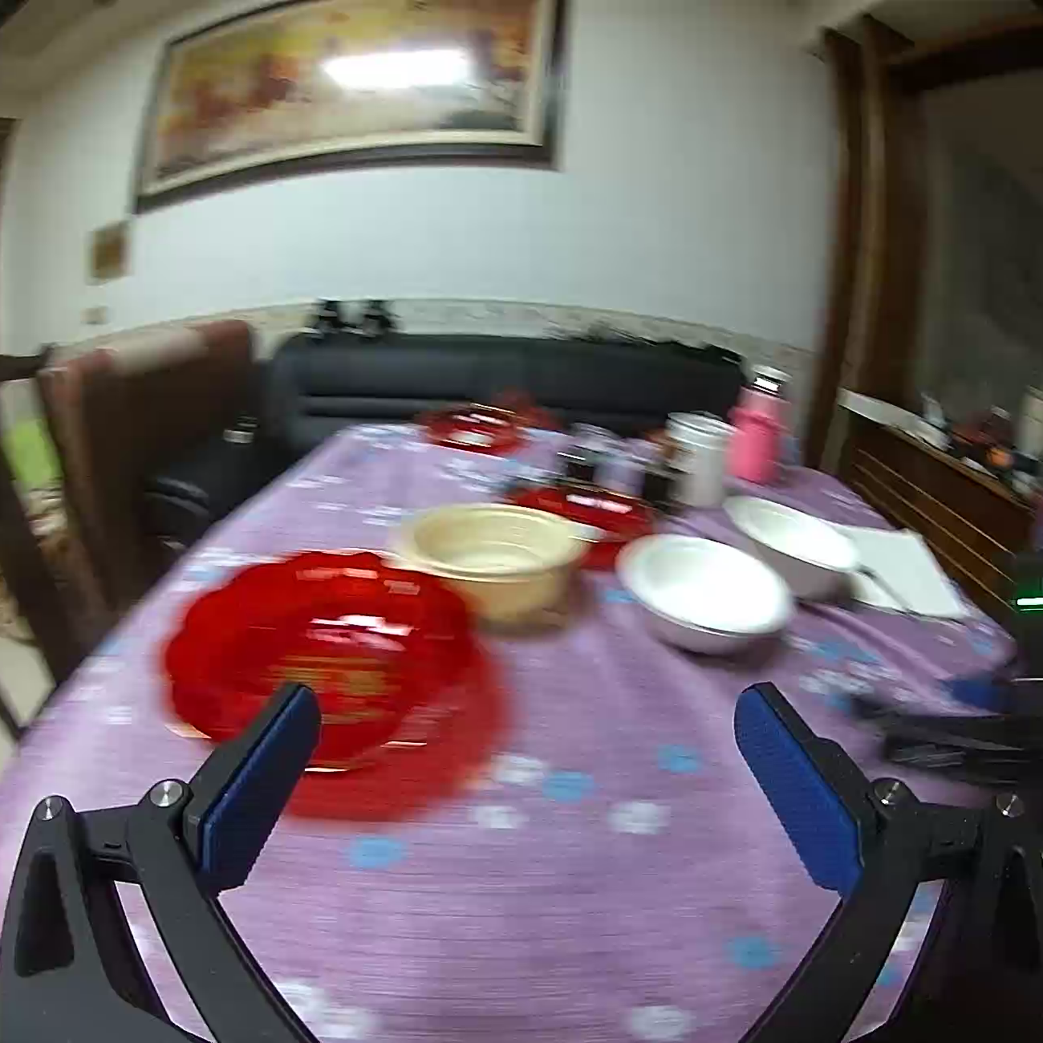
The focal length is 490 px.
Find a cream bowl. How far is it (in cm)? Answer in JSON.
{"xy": [490, 554], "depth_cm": 44.3}
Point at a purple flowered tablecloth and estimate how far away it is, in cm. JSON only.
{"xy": [578, 803], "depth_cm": 23.2}
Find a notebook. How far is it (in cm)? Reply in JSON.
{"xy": [903, 574], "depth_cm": 46.2}
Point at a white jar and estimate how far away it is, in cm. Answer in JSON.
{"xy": [699, 470], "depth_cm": 58.7}
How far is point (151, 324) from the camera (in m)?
1.587
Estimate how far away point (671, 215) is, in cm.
152.9
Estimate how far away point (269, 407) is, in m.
1.515
